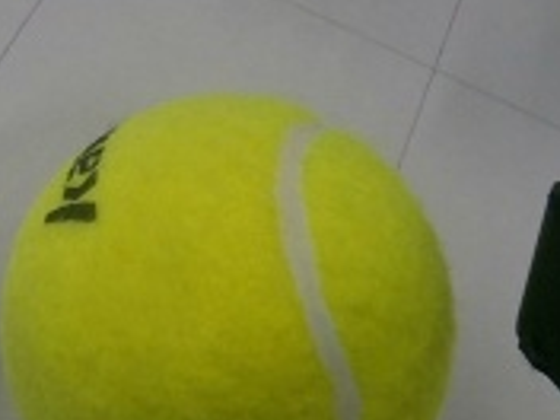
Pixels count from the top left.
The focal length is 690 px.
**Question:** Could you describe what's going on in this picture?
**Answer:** A bright yellow-green tennis ball with a pale curved seam and some black lettering fills much of the view. Behind it is a light grey tiled surface with thin lines between the tiles, and a dark object pokes in at the right edge.

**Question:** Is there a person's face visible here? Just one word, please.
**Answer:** No

**Question:** Let me know the depth of the tennis ball at x=227, y=316. [cm] Format: JSON
**Answer:** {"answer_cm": 8}

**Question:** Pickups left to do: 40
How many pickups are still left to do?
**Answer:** There are 40 pickups left to do.

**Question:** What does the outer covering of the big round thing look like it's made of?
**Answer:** It looks like fuzzy felt.

**Question:** Is the surface at x=523, y=380 nearer than 12 cm to the camera or not? Format: JSON
**Answer:** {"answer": false}

